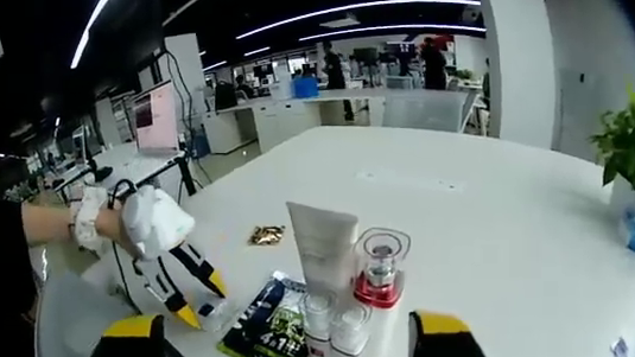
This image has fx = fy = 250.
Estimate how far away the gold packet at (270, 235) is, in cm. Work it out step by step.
True span ~ 6.7 cm
Edge pixels: (251, 235), (283, 235)
Apparent span = 283 - 251 = 32 px
Distance = focal length * true span / apparent span = 250 * 6.7 / 32 = 52.3 cm
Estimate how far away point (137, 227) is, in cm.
22.2
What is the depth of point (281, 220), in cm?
53.3
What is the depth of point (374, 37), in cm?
415.8
